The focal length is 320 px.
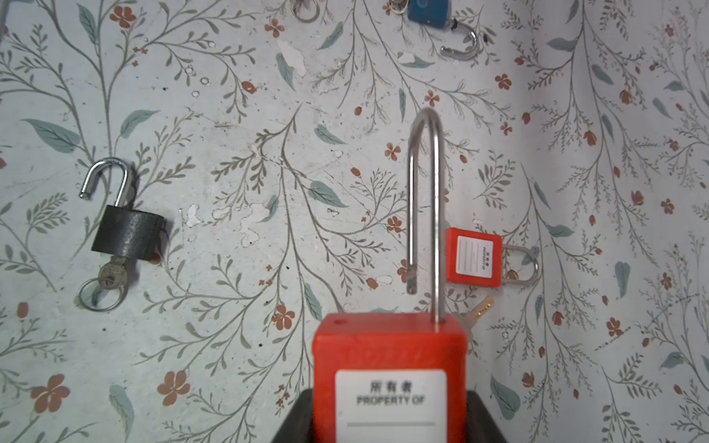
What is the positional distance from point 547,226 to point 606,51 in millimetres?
211

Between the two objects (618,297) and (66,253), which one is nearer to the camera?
(66,253)

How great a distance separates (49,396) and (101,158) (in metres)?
0.14

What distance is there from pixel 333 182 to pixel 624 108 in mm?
321

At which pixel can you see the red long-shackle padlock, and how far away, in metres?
(389, 415), 0.077 metres

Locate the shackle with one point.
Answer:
(437,226)

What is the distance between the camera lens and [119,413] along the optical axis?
209 millimetres

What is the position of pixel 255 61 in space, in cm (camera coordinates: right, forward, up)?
(-7.5, 26.4, 11.7)

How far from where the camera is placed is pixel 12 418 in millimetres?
202

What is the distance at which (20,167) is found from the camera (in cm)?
22.8

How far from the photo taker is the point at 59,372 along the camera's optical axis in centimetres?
20.9

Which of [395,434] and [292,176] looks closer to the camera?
[395,434]

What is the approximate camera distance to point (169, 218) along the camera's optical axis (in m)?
0.23

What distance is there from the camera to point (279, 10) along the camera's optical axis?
0.28 meters

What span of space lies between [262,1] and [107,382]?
0.909 ft

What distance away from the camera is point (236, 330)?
225 millimetres

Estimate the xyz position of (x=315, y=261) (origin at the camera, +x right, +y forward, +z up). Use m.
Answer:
(-0.027, 0.240, -0.028)

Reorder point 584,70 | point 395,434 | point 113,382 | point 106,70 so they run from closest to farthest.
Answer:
point 395,434
point 113,382
point 106,70
point 584,70

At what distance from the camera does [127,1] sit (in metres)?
0.26
